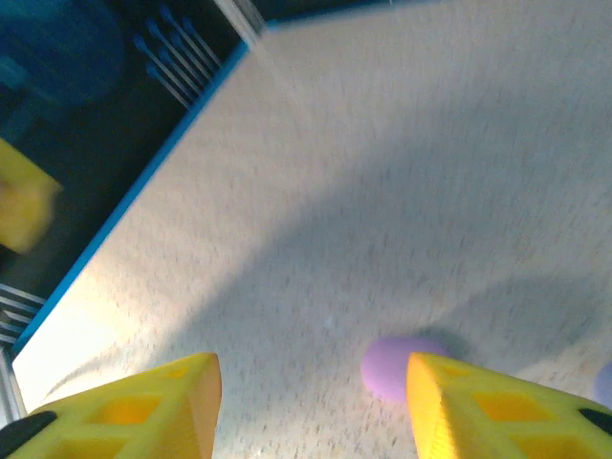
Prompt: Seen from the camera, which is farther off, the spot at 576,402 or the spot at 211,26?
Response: The spot at 211,26.

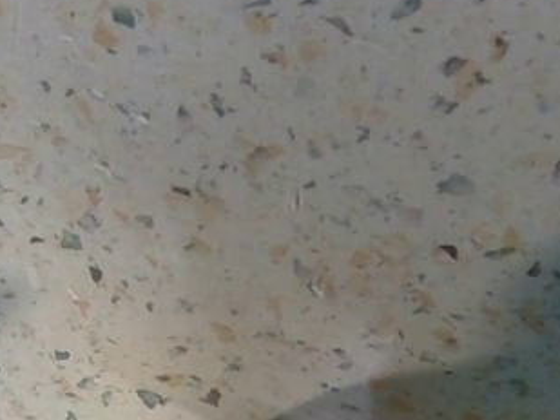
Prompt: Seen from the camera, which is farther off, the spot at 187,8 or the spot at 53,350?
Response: The spot at 53,350.

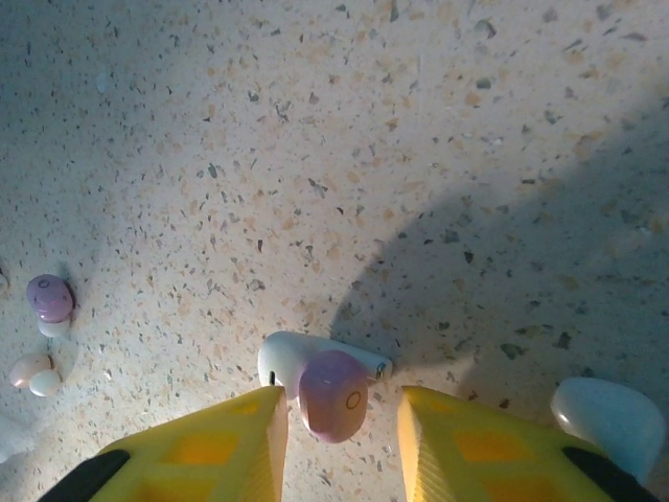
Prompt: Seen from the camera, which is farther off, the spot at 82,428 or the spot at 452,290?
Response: The spot at 82,428.

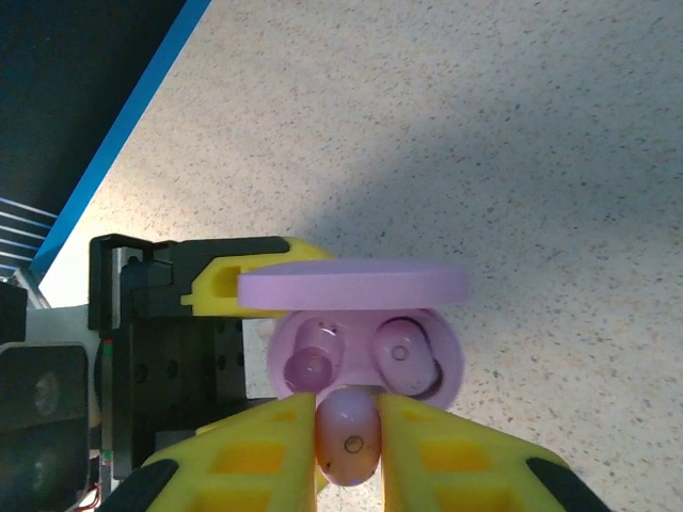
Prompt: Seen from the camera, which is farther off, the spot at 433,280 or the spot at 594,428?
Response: The spot at 594,428.

